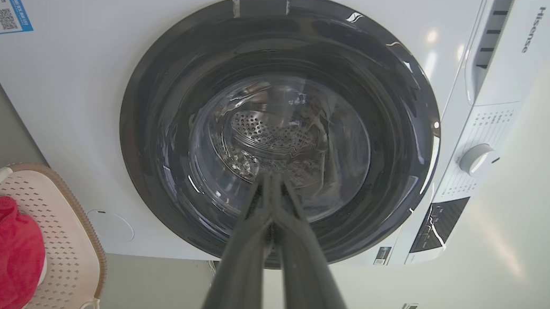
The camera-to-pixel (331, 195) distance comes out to 478mm.
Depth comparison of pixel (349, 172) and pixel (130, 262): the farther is pixel (130, 262).
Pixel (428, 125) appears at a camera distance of 343mm.
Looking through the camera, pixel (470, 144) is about 410mm away.
